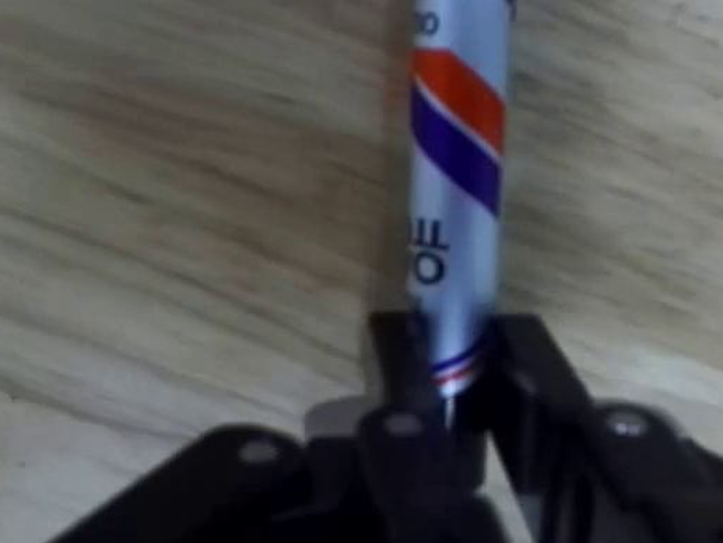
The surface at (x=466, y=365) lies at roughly seventeen centimetres from the camera.
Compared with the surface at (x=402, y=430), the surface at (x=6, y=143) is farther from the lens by four centimetres.
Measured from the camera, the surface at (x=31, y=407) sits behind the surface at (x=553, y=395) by four centimetres.
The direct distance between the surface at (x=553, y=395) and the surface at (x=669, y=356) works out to six centimetres.
